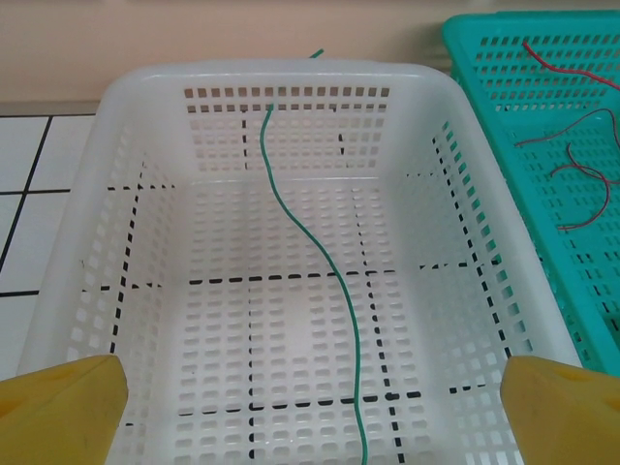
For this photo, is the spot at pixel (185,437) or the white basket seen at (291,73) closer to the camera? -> the spot at pixel (185,437)
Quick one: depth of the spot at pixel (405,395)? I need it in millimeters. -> 271 millimeters
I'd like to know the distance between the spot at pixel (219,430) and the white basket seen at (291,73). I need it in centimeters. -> 26.2 centimeters
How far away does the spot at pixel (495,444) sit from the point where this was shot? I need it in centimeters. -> 22.6 centimeters
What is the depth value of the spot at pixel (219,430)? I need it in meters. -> 0.254 meters
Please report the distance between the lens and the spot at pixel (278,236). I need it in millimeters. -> 333 millimeters
